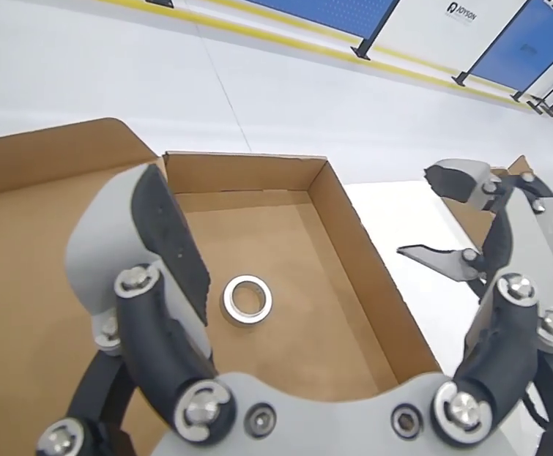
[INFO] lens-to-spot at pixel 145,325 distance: 8.2 cm
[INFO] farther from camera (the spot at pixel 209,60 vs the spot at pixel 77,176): the spot at pixel 209,60
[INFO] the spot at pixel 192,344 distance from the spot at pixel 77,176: 33.2 cm
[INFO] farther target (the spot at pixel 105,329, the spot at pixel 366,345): the spot at pixel 366,345
